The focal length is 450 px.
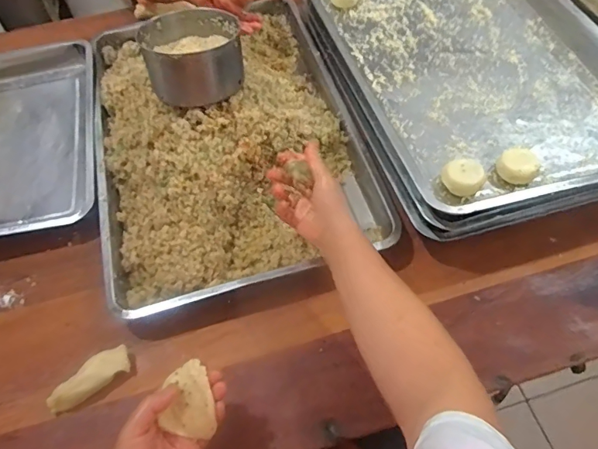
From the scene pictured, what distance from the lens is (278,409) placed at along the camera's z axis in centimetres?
51.9

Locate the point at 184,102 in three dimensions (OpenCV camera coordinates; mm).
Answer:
(-160, -171, 628)

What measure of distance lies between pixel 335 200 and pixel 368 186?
14.9 centimetres

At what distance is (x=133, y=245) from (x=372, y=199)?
34.2cm

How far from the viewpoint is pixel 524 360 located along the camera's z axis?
537 millimetres

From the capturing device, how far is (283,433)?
0.506 meters

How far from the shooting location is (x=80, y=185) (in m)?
0.704

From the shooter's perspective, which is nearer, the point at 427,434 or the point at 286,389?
the point at 427,434

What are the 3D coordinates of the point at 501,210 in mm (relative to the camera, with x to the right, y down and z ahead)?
(249, -18, 553)

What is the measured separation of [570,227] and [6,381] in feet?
2.548

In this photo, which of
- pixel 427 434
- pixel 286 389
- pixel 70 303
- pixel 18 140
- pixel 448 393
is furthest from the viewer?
pixel 18 140

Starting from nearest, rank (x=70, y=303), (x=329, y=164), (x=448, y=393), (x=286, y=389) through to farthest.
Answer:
(x=448, y=393) < (x=286, y=389) < (x=70, y=303) < (x=329, y=164)

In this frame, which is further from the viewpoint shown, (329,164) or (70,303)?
(329,164)

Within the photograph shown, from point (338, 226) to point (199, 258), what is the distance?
0.617 feet

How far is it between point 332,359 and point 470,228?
0.788 feet

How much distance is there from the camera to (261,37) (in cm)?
86.9

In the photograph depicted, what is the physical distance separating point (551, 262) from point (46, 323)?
68.2 cm

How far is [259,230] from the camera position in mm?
633

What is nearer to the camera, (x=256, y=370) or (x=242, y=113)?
(x=256, y=370)

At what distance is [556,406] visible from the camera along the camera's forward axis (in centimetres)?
119.4

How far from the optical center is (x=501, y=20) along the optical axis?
791 millimetres

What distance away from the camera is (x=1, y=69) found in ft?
2.724

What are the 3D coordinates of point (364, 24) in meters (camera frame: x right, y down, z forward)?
(0.119, -0.363, 0.814)
